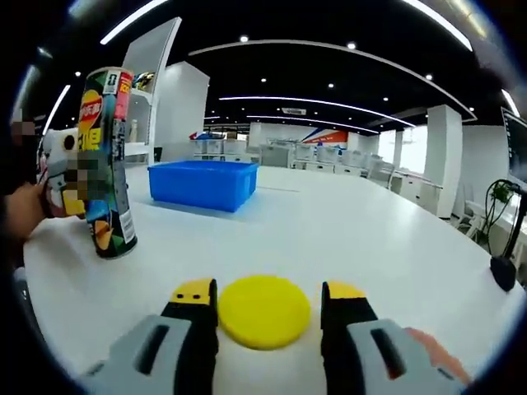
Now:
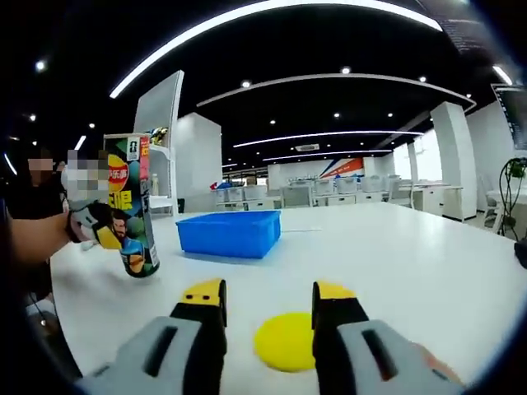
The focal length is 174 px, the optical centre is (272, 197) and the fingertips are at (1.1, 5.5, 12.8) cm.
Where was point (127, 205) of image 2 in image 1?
[94, 146]
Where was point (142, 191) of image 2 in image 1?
[114, 132]
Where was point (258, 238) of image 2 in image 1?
[233, 191]
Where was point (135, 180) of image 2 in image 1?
[108, 118]
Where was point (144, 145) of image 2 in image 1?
[124, 81]
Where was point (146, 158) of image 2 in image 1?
[125, 96]
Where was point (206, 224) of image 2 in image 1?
[179, 170]
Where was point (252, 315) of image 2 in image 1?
[220, 275]
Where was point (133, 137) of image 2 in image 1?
[114, 71]
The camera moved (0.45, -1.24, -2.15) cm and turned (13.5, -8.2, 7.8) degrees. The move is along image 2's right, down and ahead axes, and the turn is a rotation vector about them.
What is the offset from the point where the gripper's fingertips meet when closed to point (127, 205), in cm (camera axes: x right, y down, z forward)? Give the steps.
Same point in image 1: (94, 146)
Lens distortion: too large to triangulate
Depth by eye ≈ 16.4 cm
Right of the camera ≈ -18.4 cm
Down from the camera ≈ 1.0 cm
Offset = (right, down, depth) - fingertips = (-18.4, 1.0, 16.4) - (1.1, 5.5, 12.8) = (-19.5, -4.5, 3.6) cm
Would closing now pinch that exact spot? no
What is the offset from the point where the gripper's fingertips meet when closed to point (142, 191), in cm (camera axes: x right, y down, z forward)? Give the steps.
Same point in image 1: (114, 132)
Lens distortion: too large to triangulate
Depth by eye ≈ 17.9 cm
Right of the camera ≈ -16.9 cm
Down from the camera ≈ -0.8 cm
Offset = (right, down, depth) - fingertips = (-16.9, -0.8, 17.9) - (1.1, 5.5, 12.8) = (-18.0, -6.3, 5.1) cm
Would closing now pinch that exact spot? no
